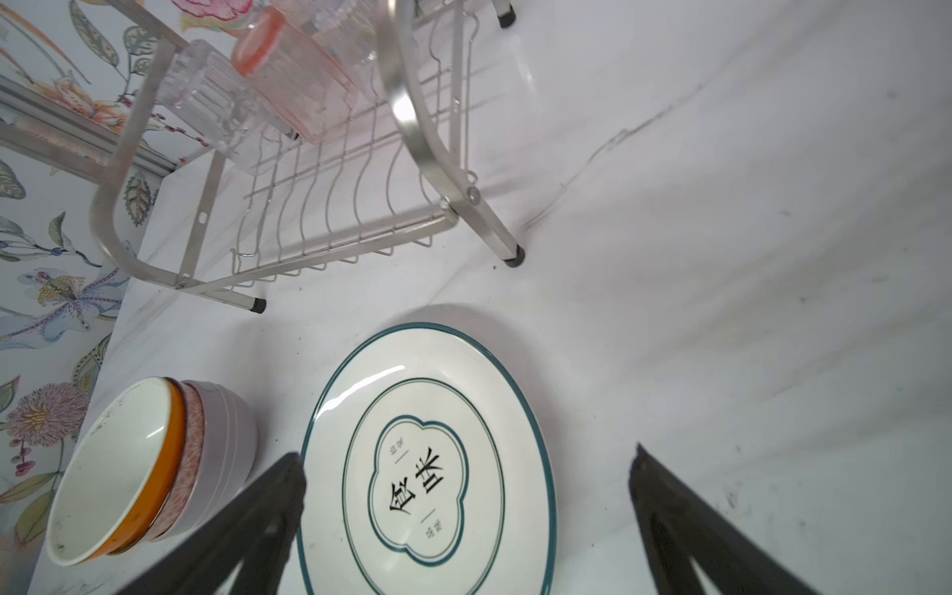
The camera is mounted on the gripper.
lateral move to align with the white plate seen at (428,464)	23 millimeters to the left
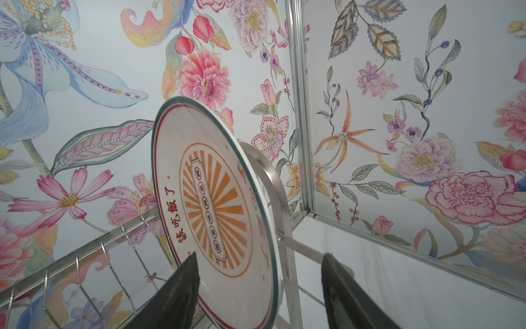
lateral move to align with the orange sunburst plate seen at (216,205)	38 millimeters to the left
